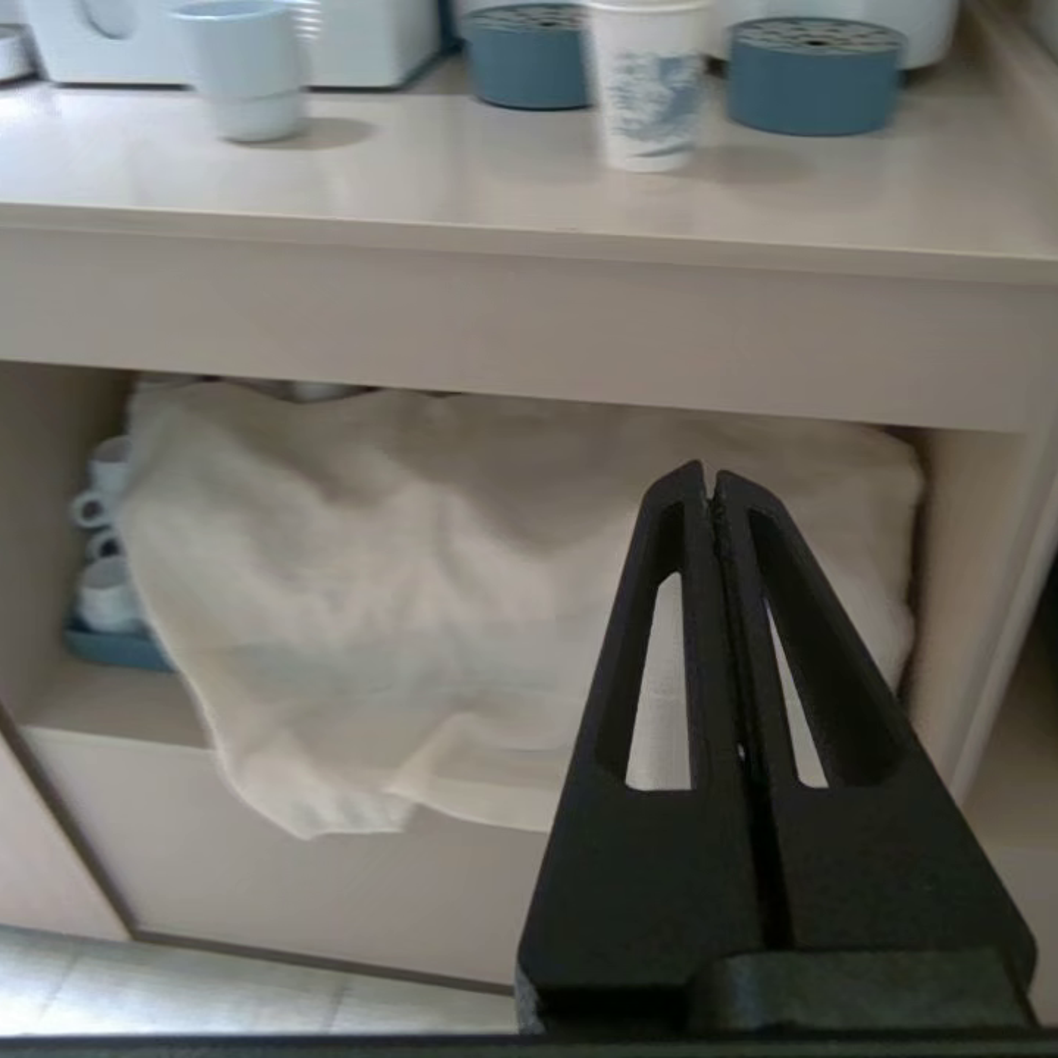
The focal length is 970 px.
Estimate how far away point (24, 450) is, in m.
0.855
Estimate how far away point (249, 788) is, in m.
0.847
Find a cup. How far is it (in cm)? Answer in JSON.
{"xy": [650, 84], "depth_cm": 54.1}
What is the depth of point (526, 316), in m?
0.541
